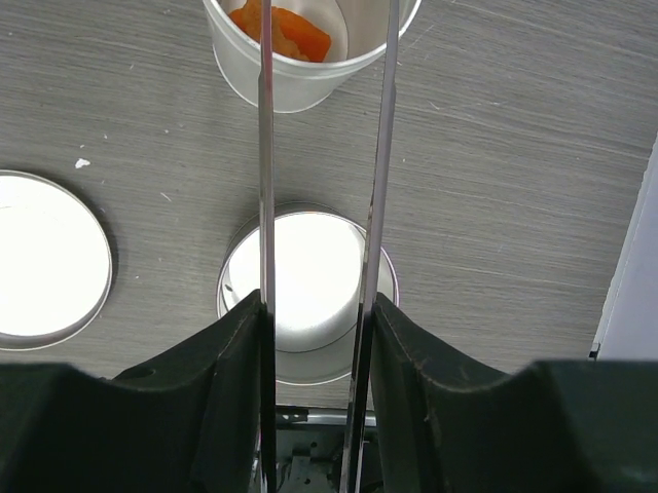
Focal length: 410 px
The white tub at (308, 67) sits 181mm from the camera.
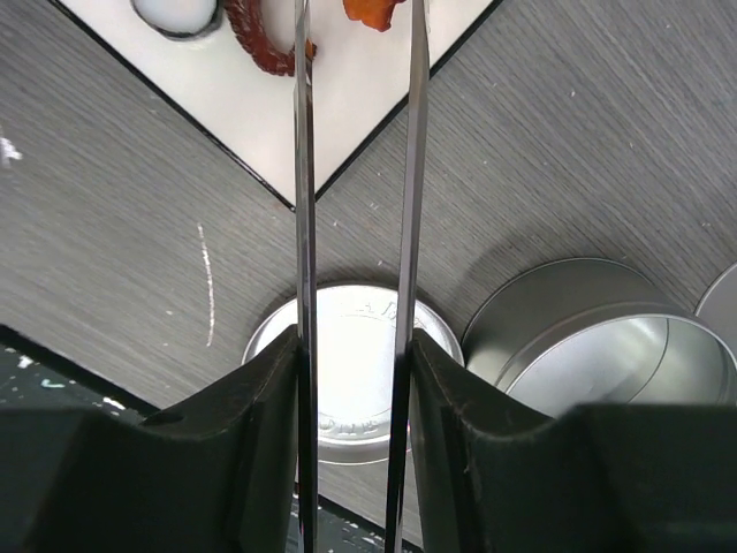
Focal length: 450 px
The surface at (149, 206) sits 239mm from the camera.
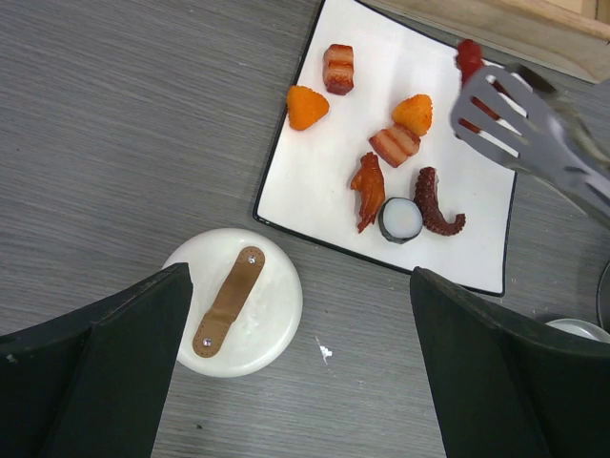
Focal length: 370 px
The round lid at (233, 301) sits 244mm from the camera.
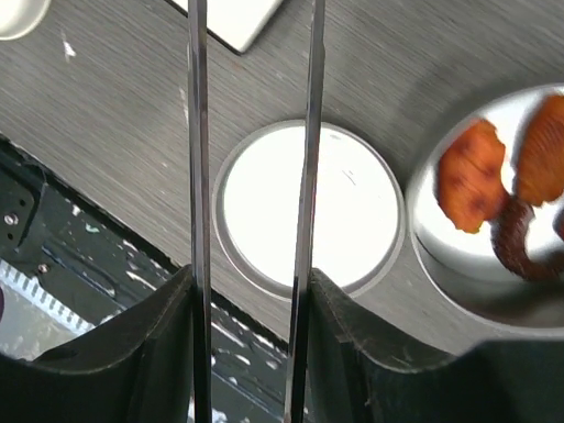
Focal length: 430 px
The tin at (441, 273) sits 303mm from the camera.
